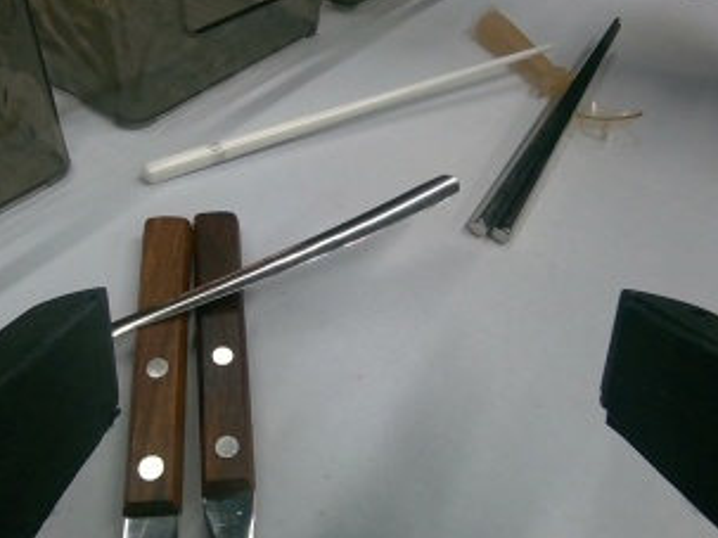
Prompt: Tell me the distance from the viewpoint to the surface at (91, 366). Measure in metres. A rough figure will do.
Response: 0.07 metres.

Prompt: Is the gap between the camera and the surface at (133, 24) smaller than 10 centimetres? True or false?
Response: False.

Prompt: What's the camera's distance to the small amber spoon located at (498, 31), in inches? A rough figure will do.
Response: 13 inches.

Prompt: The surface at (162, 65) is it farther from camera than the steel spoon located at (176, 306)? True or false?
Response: True.

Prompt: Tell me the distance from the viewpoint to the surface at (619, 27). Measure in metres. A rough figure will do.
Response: 0.37 metres.

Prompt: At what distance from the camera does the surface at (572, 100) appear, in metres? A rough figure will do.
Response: 0.29 metres.

